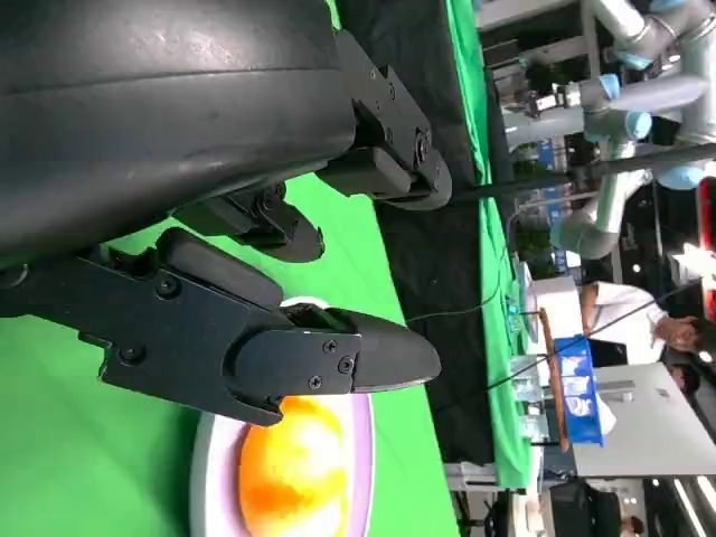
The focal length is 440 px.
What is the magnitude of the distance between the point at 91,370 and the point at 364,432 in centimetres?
23.3

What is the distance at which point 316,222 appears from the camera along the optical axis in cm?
37.2

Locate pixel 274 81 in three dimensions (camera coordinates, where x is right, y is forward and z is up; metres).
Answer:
(-0.014, 0.070, 0.030)

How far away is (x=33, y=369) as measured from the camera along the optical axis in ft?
0.487

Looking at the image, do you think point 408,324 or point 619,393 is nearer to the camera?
point 408,324

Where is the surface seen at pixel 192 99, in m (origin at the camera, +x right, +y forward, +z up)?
(-0.024, 0.060, 0.024)

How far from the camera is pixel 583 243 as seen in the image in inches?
58.21

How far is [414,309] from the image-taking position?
93.4cm

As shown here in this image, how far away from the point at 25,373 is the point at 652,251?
615.3cm

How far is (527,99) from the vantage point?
1.451m

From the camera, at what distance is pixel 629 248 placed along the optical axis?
5226mm

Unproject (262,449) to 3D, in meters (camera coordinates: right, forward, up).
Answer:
(-0.052, 0.224, -0.092)

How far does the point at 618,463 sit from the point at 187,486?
132.1 centimetres

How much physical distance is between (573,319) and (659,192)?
156.47 inches

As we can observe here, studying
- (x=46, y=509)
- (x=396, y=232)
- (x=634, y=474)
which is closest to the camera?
(x=46, y=509)

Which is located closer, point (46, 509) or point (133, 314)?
point (133, 314)

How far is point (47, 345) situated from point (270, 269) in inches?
6.01

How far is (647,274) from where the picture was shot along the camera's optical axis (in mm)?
5224

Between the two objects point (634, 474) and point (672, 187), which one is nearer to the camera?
point (634, 474)

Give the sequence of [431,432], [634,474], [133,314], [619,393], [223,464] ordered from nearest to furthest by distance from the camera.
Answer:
[133,314] → [223,464] → [431,432] → [634,474] → [619,393]

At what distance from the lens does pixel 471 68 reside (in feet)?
2.874

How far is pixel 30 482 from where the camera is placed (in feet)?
0.466

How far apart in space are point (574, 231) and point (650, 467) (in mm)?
754
